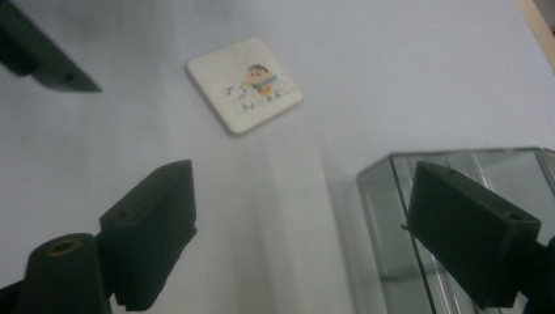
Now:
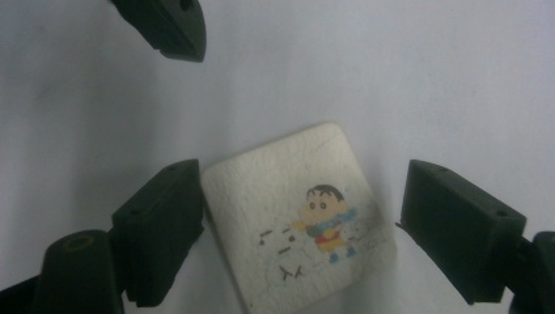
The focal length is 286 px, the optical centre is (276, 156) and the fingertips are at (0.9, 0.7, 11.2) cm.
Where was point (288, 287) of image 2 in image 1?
[248, 113]
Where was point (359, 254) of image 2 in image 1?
[283, 97]
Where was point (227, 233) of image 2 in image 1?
[207, 89]
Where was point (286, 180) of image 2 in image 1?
[235, 63]
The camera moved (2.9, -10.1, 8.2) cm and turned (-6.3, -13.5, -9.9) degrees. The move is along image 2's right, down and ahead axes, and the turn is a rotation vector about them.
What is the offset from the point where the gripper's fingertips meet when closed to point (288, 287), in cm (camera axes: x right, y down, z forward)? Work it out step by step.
Same point in image 1: (248, 113)
Lens distortion: small
Corrected for the turn = (248, 113) rotated by (6.3, 13.5, 9.9) degrees = (327, 81)
Shift in y = 81 - 287 = -206 px
Pixels from centre = 81 - 156 = -75 px
Depth = (focal length * move down - pixels from centre * move ahead) / shift = (286 * (-10.1) - (-75) * 8.2) / (-206) = (-2888.6 - (-615)) / (-206) = -2273.6 / (-206) = 11.0 cm
Right of the camera = (x - centre x) * depth / focal length = (288 - 276) * 11.0 / 286 = 0.5 cm
Down from the camera = (y - centre y) * depth / focal length = (287 - 156) * 11.0 / 286 = 5.0 cm
From the fingertips = (right, down, depth) - fingertips = (0.5, 5.0, 11.0) - (0.9, 0.7, 11.2) = (-0.4, 4.3, -0.2) cm
Between the fingers? no
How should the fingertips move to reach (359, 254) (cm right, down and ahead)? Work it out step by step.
Same point in image 1: (283, 97)
Lens distortion: small
Corrected for the turn = (283, 97) rotated by (6.3, 13.5, 9.9) degrees = (367, 69)
Shift in y = 69 - 254 = -185 px
Pixels from centre = 69 - 156 = -87 px
Depth = (focal length * move down - pixels from centre * move ahead) / shift = (286 * (-10.1) - (-87) * 8.2) / (-185) = (-2888.6 - (-713.4)) / (-185) = -2175.2 / (-185) = 11.8 cm
Right of the camera = (x - centre x) * depth / focal length = (359 - 276) * 11.8 / 286 = 3.4 cm
Down from the camera = (y - centre y) * depth / focal length = (254 - 156) * 11.8 / 286 = 4.0 cm
From the fingertips = (right, down, depth) - fingertips = (3.4, 4.0, 11.8) - (0.9, 0.7, 11.2) = (2.5, 3.3, 0.6) cm
Between the fingers? no
